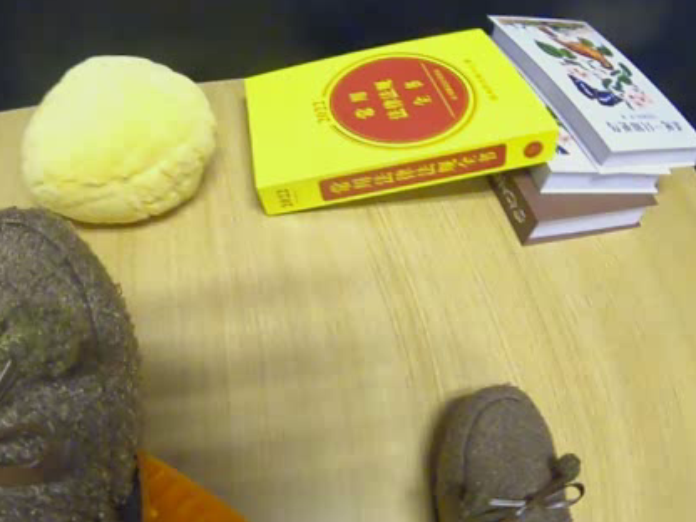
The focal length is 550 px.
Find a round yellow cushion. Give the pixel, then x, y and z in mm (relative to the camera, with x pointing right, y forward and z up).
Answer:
[119,136], at (-165, 373, 108)

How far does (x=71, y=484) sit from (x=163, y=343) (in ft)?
0.989

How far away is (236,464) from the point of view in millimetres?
340

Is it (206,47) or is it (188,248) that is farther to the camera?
(206,47)

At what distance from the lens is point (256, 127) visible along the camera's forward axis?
0.489 metres

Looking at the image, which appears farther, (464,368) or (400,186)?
(400,186)

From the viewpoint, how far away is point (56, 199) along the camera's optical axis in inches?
15.06

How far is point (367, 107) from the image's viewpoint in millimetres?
485

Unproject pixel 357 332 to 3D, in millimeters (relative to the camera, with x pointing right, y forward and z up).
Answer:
(9, 415, -60)

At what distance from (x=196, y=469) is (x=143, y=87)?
33.2 centimetres

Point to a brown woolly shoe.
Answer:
(5, 400)

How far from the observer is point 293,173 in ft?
1.469

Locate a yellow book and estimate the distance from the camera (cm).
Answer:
(390, 117), 47.3 cm

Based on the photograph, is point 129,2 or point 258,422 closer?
point 258,422

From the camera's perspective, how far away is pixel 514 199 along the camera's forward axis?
0.493 m

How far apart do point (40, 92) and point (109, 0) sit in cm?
18.6

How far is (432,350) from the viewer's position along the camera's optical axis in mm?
412

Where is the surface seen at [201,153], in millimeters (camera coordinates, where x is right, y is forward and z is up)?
(-114, 421, 99)

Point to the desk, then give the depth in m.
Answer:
[333, 348], 0.403 m

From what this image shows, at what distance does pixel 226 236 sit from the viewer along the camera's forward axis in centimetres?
45.3

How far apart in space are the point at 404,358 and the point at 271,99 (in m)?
0.302
